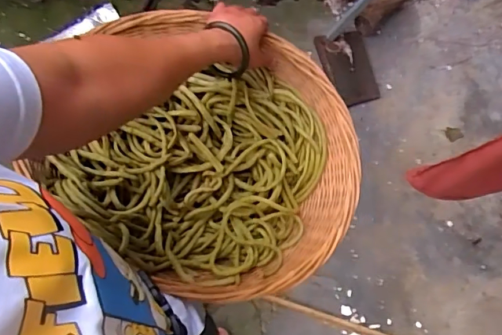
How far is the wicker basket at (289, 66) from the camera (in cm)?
62.5
